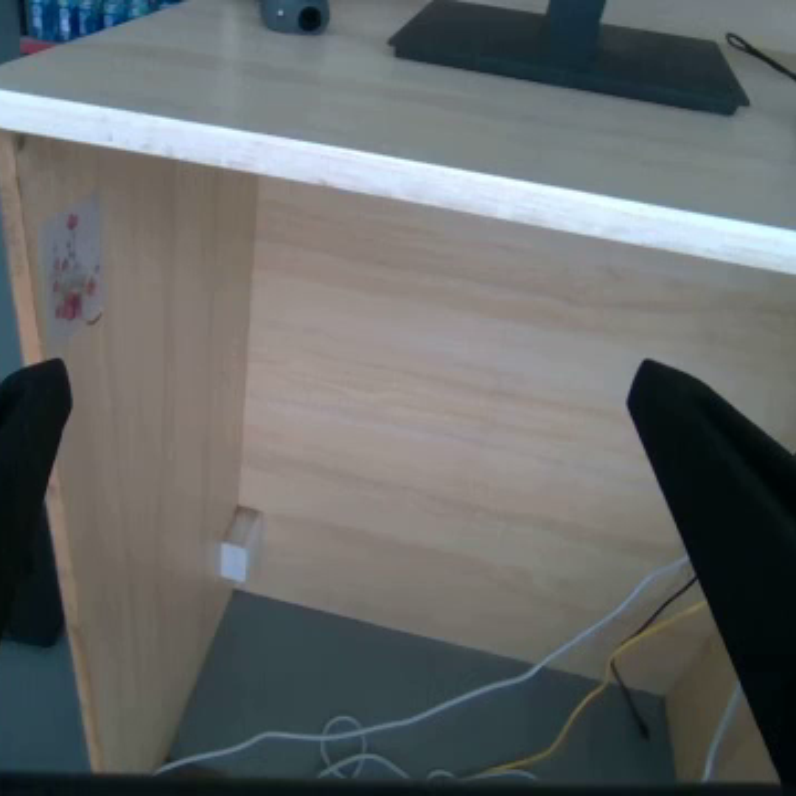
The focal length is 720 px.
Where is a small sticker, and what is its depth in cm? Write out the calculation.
Position in the image: (69, 242)
Edge pixels: (68, 212), (73, 333)
Size in pixels = sqrt((73 - 68)^2 + (333 - 212)^2) = 121 px
True size ≈ 8.4 cm
Depth = focal length * true size / size in pixels = 720 * 8.4 / 121 = 50.0 cm
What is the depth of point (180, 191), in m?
0.598
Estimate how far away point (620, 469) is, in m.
0.919
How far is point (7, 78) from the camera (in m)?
0.355
